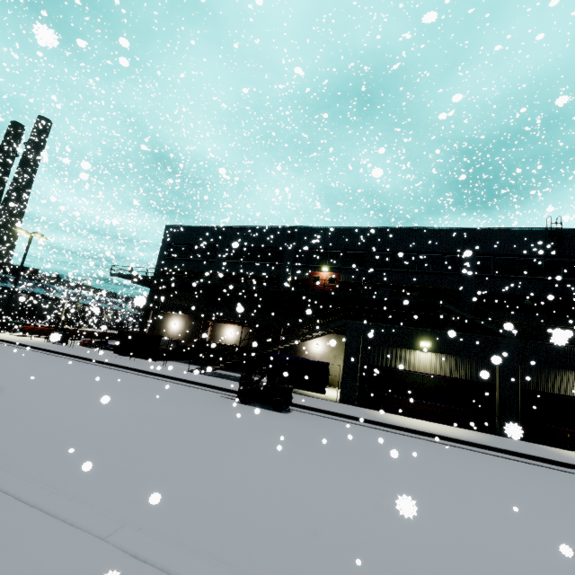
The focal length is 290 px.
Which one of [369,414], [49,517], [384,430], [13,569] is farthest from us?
[369,414]

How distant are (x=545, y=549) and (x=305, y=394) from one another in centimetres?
1406

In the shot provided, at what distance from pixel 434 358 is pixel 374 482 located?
10.9 m

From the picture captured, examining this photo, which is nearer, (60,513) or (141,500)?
(60,513)

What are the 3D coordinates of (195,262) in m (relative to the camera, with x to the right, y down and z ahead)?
(-10.52, -2.82, 32.84)

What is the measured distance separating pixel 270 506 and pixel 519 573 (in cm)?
428

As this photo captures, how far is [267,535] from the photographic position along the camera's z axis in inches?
187

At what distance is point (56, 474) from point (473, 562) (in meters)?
7.73

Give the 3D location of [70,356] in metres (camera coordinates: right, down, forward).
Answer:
(-15.19, 4.81, 20.12)

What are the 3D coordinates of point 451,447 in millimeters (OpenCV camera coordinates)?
(6741, 6594, 11820)

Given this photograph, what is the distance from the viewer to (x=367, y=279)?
26.3 metres

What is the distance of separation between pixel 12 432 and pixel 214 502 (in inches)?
225

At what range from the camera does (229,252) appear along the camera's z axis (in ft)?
105

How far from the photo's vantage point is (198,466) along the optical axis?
6812mm

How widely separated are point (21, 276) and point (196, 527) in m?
72.8

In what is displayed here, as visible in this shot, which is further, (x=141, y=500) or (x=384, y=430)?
(x=384, y=430)

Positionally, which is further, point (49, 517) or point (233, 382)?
point (233, 382)

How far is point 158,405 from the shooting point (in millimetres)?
11547

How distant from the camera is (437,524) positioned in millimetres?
5871

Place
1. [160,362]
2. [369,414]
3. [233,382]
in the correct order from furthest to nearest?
[160,362]
[233,382]
[369,414]

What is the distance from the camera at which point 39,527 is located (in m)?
3.82

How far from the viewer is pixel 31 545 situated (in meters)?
3.50

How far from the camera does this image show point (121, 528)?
13.1ft
